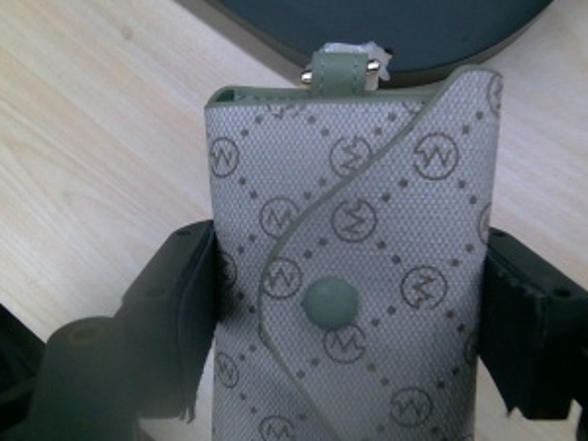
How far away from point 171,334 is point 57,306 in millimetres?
182

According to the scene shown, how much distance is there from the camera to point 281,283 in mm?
72

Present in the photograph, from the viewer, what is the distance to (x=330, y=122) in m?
0.071

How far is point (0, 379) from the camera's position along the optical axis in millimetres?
258

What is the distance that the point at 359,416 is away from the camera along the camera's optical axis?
2.91 inches

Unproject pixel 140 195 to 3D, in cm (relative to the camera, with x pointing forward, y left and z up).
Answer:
(20.2, 7.3, 1.2)

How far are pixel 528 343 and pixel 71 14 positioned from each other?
227 millimetres

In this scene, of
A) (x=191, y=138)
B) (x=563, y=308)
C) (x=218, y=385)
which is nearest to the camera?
(x=563, y=308)

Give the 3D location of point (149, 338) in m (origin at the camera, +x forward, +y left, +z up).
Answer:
(0.065, 0.022, -0.018)

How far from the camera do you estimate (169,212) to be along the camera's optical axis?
19.9 centimetres

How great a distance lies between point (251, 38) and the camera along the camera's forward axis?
186 millimetres

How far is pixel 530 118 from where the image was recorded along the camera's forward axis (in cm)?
16.8

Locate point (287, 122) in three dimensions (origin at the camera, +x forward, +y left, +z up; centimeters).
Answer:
(7.3, 0.1, 1.7)

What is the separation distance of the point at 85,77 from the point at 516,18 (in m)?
0.183

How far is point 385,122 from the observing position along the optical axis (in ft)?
0.228

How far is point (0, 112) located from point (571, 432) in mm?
300

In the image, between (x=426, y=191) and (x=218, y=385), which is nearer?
(x=426, y=191)

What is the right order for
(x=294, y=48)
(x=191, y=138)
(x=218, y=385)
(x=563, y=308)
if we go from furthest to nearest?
(x=191, y=138), (x=294, y=48), (x=218, y=385), (x=563, y=308)

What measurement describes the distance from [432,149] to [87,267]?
0.193 metres

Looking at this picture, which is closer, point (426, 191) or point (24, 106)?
point (426, 191)

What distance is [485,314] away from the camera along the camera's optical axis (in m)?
0.078

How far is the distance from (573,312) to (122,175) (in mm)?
190

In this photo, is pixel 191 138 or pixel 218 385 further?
pixel 191 138
